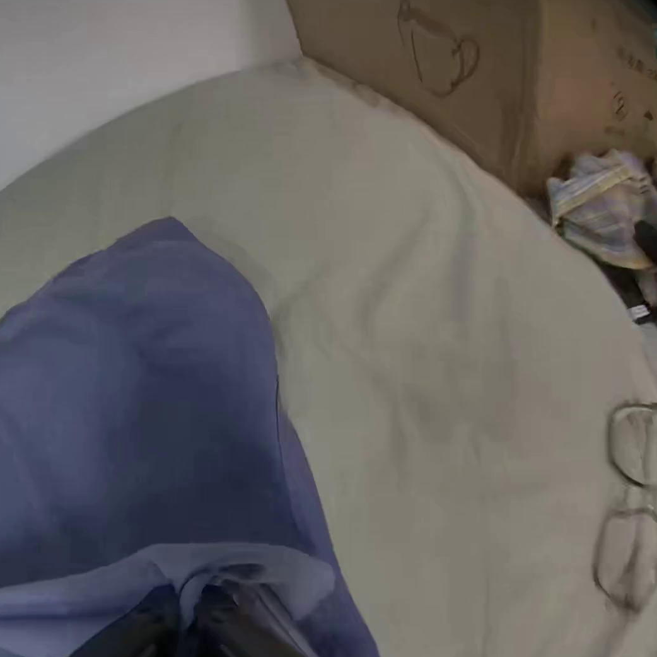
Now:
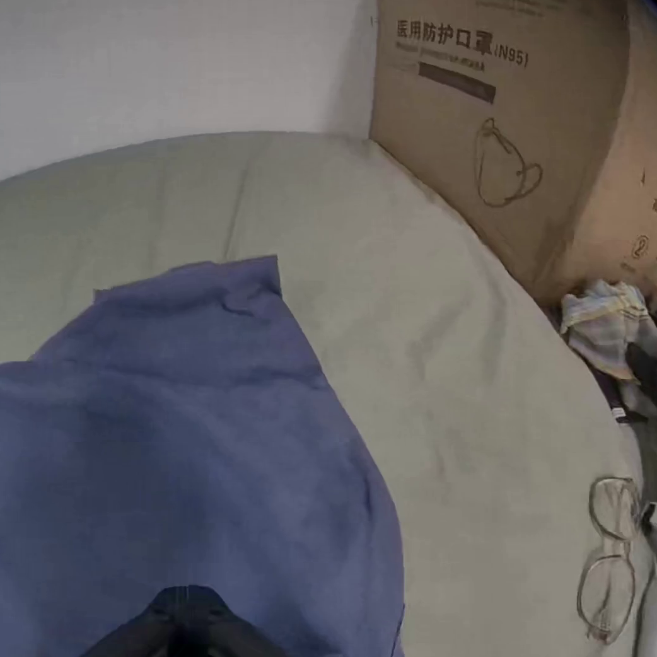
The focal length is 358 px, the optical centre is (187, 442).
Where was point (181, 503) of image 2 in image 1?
[145, 522]
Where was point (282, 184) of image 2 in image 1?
[211, 141]
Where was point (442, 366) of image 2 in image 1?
[402, 309]
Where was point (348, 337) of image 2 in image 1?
[289, 305]
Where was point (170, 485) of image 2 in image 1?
[135, 507]
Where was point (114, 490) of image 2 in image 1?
[94, 519]
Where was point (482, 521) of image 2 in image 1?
[459, 487]
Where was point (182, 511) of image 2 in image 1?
[147, 529]
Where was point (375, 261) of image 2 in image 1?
[315, 202]
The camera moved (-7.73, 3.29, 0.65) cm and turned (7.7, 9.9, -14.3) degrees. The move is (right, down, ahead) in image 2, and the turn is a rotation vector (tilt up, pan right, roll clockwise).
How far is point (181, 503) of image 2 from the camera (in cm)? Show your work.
Match in image 1: (145, 522)
Lens distortion: small
Corrected for the turn = (145, 522) rotated by (-7.7, -9.9, 14.3) degrees = (51, 556)
Disparity in x = 51 − 181 = -130 px
Pixels from centre = 51 − 187 = -136 px
Depth = (focal length × move right − pixels from centre × move ahead) / disparity = (358 × (-7.73) − (-136) × 0.65) / (-130) = (-2767.34 − (-88.4)) / (-130) = -2678.94 / (-130) = 20.6 cm
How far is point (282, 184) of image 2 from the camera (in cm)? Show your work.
Match in image 1: (211, 141)
Lens distortion: too large to triangulate
Estimated depth ≈ 39.8 cm
